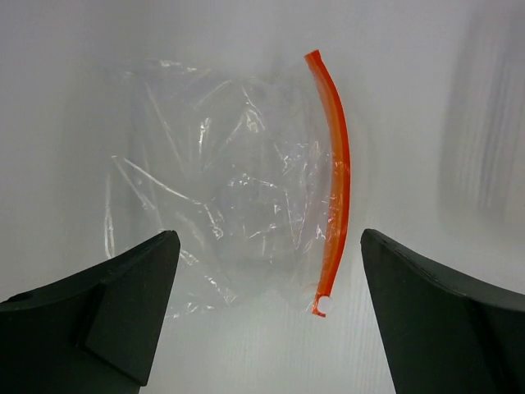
What direction, left or right, puts the gripper in line with the bag at <230, 189>?
Left
What's the forward offset of the bag at <230, 189> from the fingertips along the tool axis? Round it. Spell it out.
Fifteen centimetres
